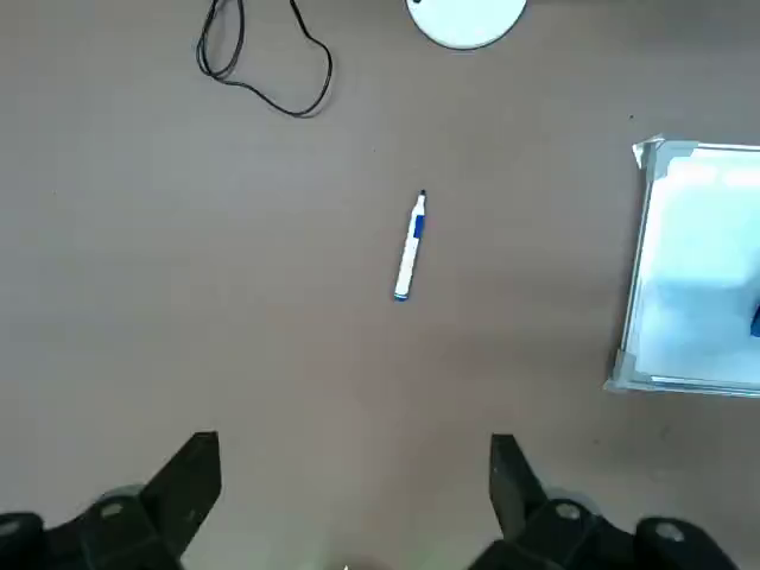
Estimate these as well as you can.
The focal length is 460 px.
[request] With depth held fixed, what translation aligns the gripper with the marker at (418, 213)?
(a) 45 mm right, 93 mm up
(b) 45 mm right, 93 mm down
(c) 45 mm left, 93 mm up
(d) 45 mm left, 93 mm down
[reply] (a)
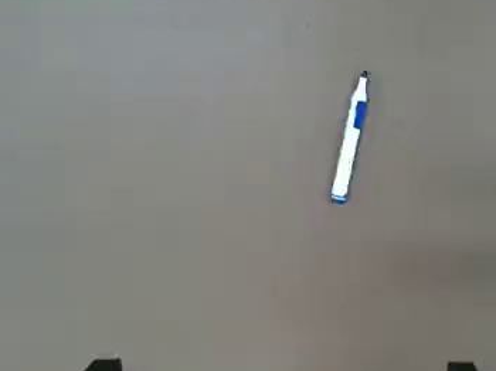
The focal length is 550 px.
[request] With depth held fixed, what translation aligns the gripper with the marker?
(a) 45 mm left, 96 mm up
(b) 45 mm left, 96 mm down
(c) 45 mm right, 96 mm up
(d) 45 mm right, 96 mm down
[reply] (c)
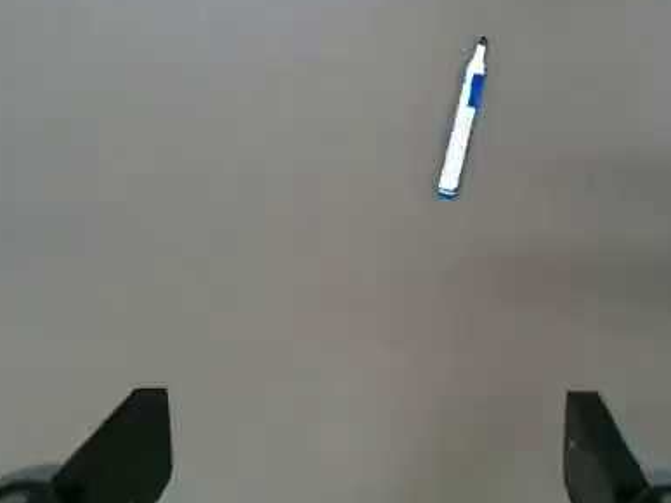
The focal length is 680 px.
[request] With depth held fixed, what translation aligns the gripper with the marker?
(a) 58 mm left, 92 mm down
(b) 58 mm left, 92 mm up
(c) 58 mm right, 92 mm down
(d) 58 mm right, 92 mm up
[reply] (d)
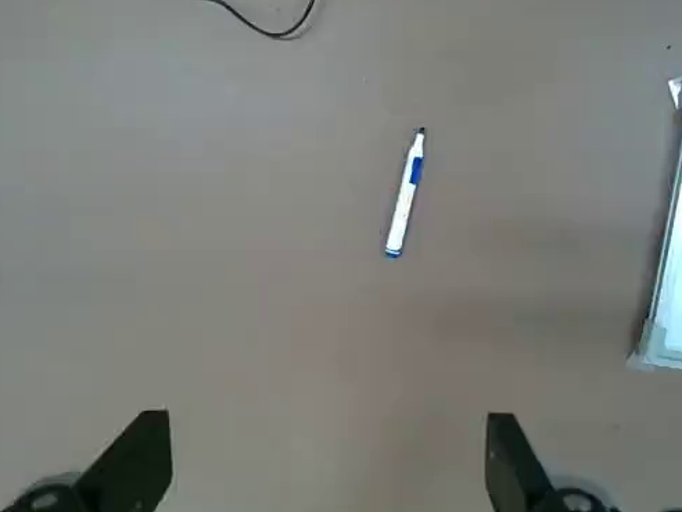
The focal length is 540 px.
[request] With depth held fixed, what translation aligns the gripper with the marker?
(a) 58 mm left, 92 mm up
(b) 58 mm right, 92 mm up
(c) 58 mm right, 92 mm down
(d) 58 mm left, 92 mm down
[reply] (b)
